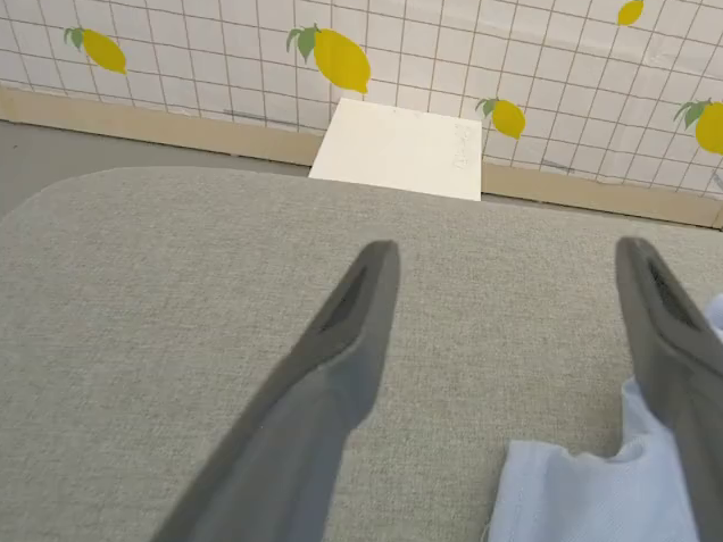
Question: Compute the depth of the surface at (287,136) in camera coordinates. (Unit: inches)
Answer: Its depth is about 34.1 inches.

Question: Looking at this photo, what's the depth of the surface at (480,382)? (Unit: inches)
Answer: Roughly 10.0 inches from the viewpoint.

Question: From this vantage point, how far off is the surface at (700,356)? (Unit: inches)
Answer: 2.9 inches or so.

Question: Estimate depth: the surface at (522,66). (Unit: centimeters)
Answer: Maybe 71.8 centimeters.

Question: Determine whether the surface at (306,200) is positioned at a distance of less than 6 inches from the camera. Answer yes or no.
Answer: No.

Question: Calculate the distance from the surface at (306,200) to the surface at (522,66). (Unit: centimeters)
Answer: Estimated: 50.1 centimeters.

